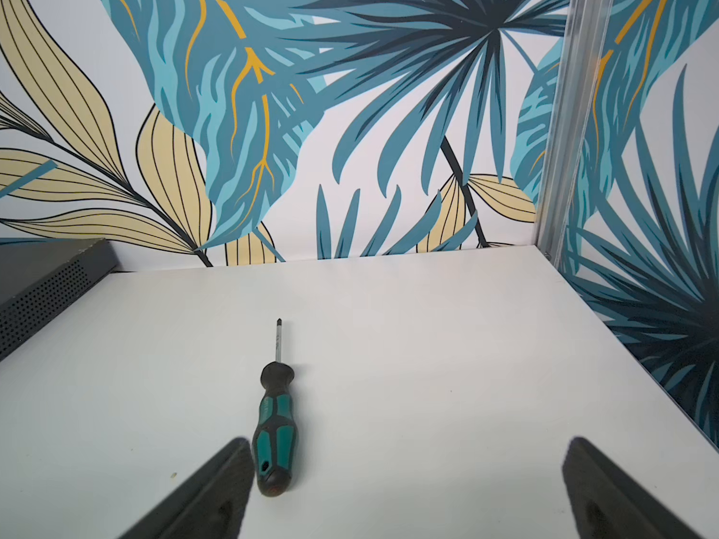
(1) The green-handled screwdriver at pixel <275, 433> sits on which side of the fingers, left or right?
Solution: Left.
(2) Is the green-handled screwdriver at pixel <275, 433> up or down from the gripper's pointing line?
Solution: Down.
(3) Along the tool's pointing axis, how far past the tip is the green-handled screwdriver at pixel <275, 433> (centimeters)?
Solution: About 8.5 centimeters.
